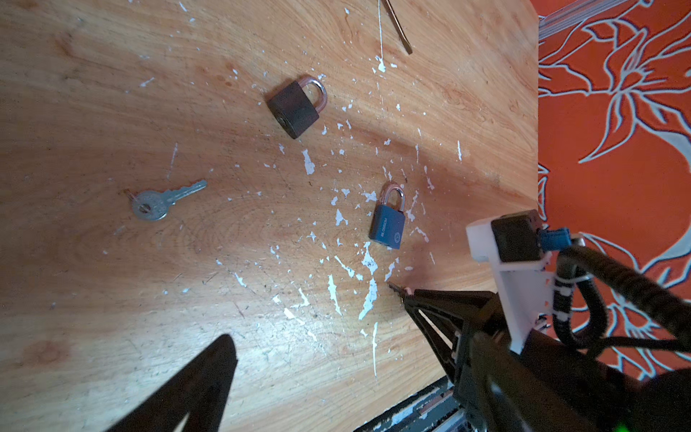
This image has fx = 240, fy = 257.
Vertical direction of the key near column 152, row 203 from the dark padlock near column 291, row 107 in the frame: down
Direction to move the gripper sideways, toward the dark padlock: left.
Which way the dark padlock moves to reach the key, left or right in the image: left.
